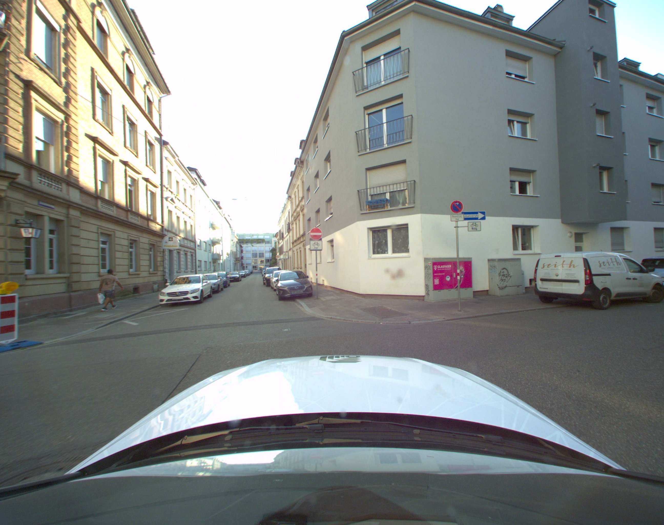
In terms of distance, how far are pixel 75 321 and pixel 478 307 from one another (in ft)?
45.2

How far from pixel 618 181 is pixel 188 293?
21365mm

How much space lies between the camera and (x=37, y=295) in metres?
8.74

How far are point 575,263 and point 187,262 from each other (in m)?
30.9

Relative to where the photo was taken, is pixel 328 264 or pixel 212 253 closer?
pixel 328 264

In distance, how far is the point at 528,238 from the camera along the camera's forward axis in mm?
13600

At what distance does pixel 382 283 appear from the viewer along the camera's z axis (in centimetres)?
1065

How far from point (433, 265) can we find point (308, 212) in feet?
48.4

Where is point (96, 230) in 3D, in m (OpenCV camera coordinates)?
(-11.65, -1.48, 12.05)

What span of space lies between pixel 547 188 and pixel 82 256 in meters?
21.7

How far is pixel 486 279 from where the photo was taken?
1082 cm

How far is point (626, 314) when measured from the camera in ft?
22.1

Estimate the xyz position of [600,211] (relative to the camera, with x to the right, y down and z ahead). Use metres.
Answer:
(12.35, -2.28, 11.64)

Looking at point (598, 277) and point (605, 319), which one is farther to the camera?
point (598, 277)

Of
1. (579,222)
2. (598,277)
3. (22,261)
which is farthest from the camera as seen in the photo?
(579,222)

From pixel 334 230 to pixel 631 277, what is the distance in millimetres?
11814

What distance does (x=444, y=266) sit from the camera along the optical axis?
965 centimetres

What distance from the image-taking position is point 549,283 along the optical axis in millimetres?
8358

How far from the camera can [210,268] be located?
40158 millimetres

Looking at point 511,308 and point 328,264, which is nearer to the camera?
point 511,308

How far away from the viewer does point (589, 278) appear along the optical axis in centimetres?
746

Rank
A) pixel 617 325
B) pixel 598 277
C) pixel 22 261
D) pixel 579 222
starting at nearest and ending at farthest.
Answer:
pixel 617 325, pixel 598 277, pixel 22 261, pixel 579 222

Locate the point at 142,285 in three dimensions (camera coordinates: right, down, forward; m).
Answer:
(-12.87, 1.62, 16.51)
